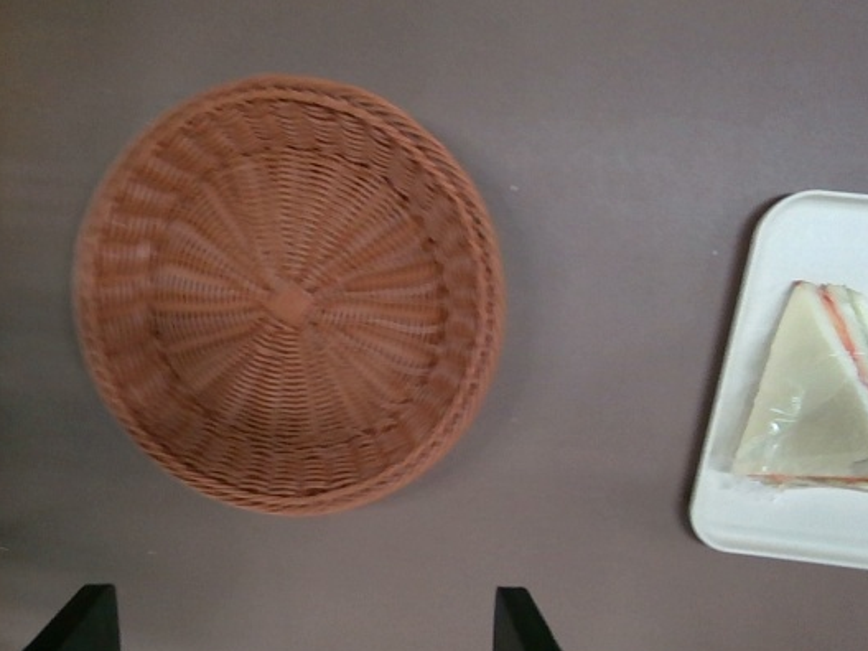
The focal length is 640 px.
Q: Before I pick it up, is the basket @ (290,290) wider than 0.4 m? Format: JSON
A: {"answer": false}
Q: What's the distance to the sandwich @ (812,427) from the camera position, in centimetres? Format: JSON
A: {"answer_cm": 46.1}
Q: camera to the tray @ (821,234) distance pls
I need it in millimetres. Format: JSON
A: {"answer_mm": 436}
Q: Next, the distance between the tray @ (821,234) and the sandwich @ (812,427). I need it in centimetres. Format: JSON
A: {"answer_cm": 13.7}
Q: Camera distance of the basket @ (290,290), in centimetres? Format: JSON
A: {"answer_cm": 46.8}
